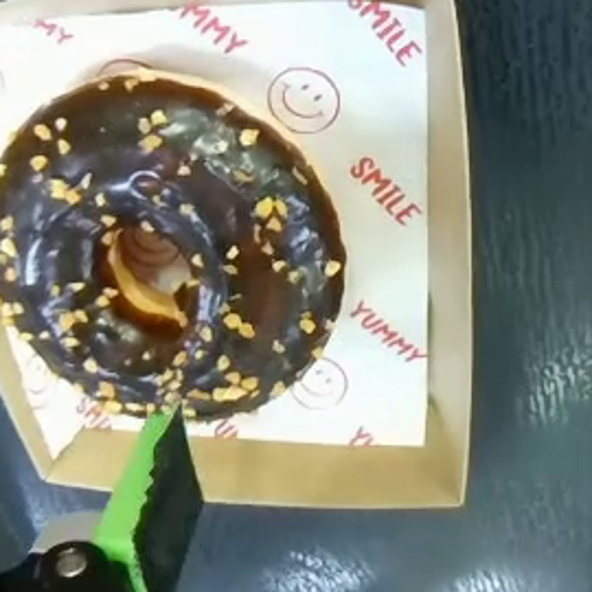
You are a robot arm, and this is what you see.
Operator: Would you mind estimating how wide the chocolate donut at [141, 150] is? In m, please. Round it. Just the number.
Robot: 0.09
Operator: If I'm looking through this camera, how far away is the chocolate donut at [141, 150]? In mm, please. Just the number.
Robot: 166
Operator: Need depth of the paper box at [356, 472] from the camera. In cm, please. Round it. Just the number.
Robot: 22
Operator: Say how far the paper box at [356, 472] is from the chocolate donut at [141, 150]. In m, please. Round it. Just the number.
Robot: 0.11
